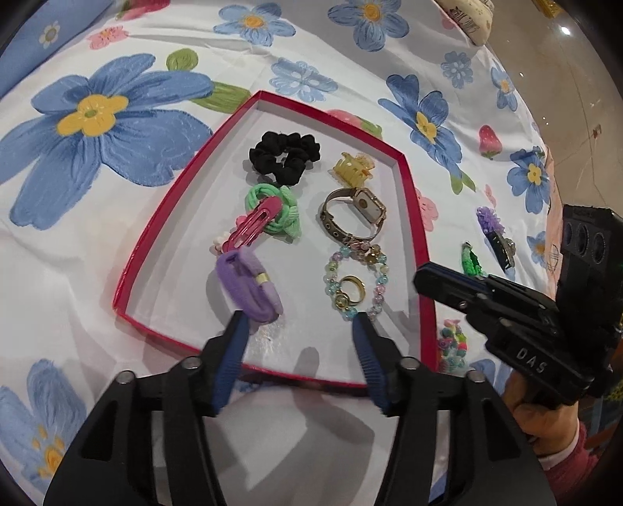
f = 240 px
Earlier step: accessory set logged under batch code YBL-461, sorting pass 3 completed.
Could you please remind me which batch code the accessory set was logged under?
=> Batch code YBL-461
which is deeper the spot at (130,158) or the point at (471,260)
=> The point at (471,260).
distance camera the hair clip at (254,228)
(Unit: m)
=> 0.166 meters.
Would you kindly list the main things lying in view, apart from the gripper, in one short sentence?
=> There is a red-rimmed white tray holding a black scrunchie, a yellow clip, a watch, a beaded bracelet, a gold ring and other hair accessories, on a flowered cloth.
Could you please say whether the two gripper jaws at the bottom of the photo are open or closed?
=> They are open.
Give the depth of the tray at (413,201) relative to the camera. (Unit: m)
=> 0.242 meters.
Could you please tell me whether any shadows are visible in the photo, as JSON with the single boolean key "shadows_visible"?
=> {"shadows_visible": true}
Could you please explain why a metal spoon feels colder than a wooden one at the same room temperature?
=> Metal conducts heat away from your hand faster than wood does.
